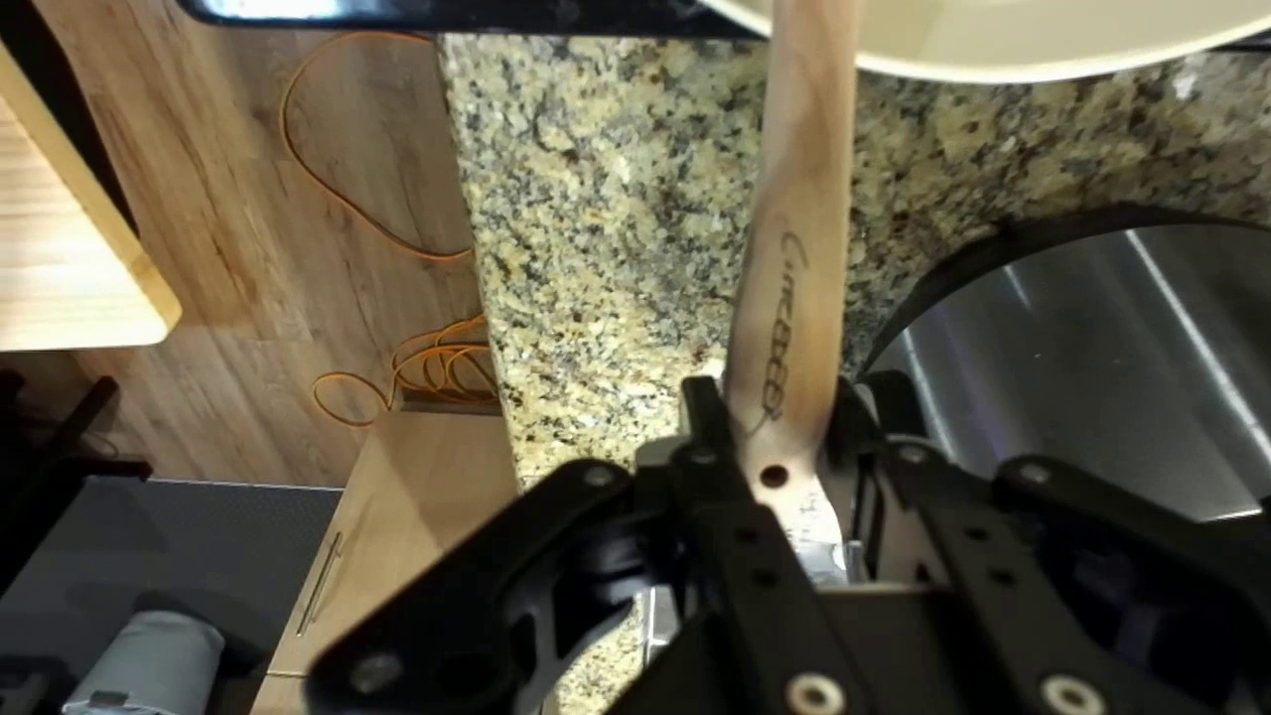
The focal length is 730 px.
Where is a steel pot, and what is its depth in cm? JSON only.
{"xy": [1082, 349], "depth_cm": 27.2}
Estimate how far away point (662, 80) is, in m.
0.31
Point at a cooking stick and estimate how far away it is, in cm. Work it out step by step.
Location: (794, 289)
Edge pixels: (747, 249), (846, 262)
Size in pixels = sqrt((846 - 747)**2 + (262 - 249)**2) = 100 px
True size ~ 2.0 cm
Depth = focal length * true size / size in pixels = 730 * 2.0 / 100 = 14.6 cm
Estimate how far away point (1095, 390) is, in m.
0.26
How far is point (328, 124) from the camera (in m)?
1.30
